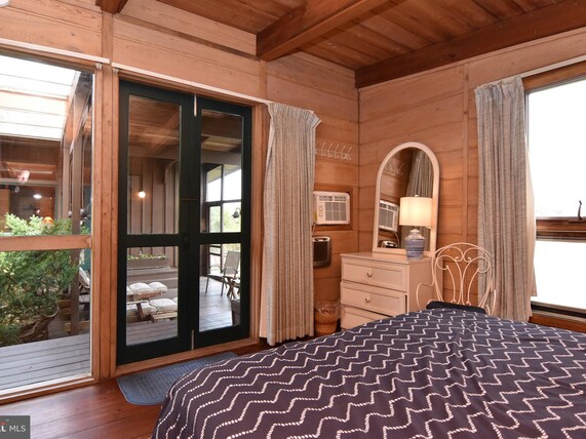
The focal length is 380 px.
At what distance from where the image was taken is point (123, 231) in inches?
108

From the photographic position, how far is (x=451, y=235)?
3348 millimetres

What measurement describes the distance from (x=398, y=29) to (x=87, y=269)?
3.09 m

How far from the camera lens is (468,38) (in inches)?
126

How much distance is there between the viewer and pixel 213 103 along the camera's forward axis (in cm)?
318

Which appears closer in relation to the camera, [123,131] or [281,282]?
[123,131]

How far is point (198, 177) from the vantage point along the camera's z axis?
122 inches

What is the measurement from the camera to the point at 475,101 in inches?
123

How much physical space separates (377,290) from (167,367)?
5.93 ft

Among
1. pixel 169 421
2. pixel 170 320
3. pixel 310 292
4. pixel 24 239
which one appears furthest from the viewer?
pixel 310 292

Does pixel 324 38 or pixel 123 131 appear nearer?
pixel 123 131

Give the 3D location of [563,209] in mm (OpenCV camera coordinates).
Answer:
(1953, -70, 2739)

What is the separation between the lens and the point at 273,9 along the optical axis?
2.90 meters

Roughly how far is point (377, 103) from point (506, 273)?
210 centimetres

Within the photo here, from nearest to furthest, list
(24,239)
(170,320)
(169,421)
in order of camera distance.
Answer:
(169,421) < (24,239) < (170,320)

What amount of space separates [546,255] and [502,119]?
1.09 meters

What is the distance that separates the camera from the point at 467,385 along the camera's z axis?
3.64ft

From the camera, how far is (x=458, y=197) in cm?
330

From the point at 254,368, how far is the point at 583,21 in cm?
314

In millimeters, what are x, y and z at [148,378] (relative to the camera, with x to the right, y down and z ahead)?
(-1023, 1128, 2639)

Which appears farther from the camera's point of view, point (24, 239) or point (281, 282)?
point (281, 282)

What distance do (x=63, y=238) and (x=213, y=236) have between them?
3.66ft

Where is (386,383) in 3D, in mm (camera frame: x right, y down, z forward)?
(278, 488, 1125)
